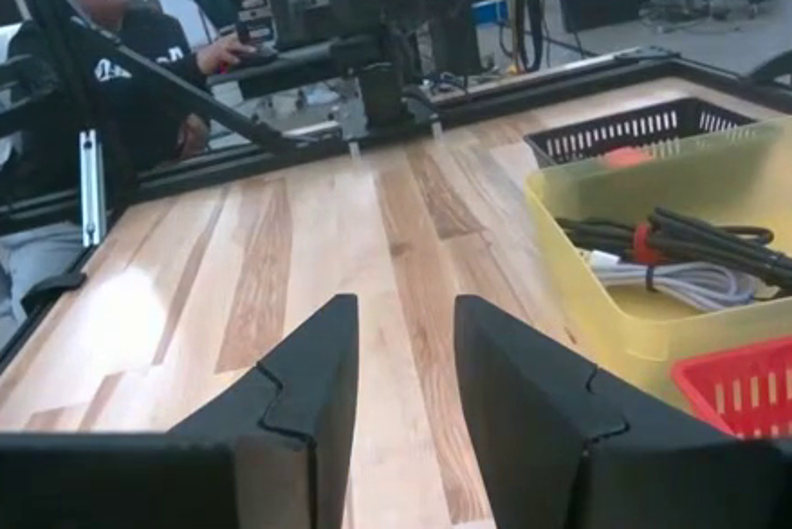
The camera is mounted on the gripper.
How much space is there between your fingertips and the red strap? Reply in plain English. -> From the end effector fingertips to the red strap it is 30.6cm.
